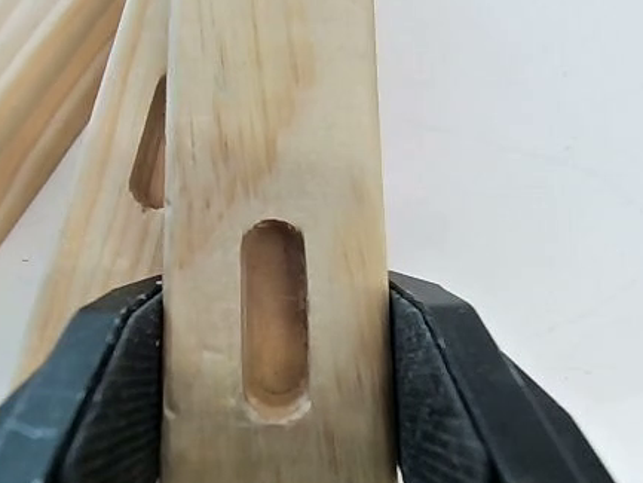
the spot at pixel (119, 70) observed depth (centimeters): 11.5
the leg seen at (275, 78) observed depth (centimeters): 9.2
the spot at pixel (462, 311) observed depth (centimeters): 7.3
